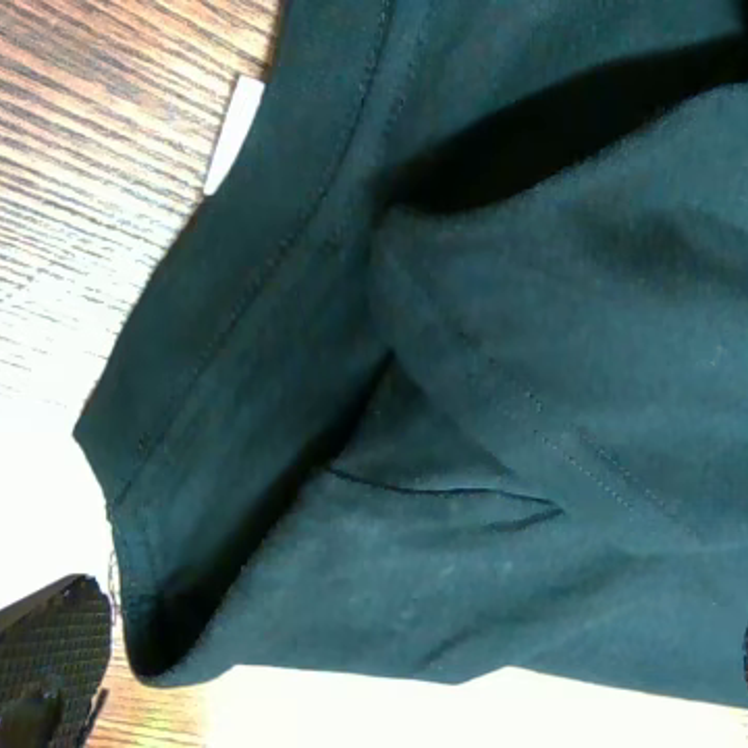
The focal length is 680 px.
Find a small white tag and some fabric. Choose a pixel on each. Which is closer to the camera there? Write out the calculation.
Small white tag: pixel (248, 92), depth: about 13.6 cm
Fabric: pixel (603, 354), depth: about 16.2 cm
Compare the depths: 13.6 < 16.2
Answer: small white tag
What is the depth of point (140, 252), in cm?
15.0
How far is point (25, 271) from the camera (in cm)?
14.9
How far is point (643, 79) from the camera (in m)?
0.141
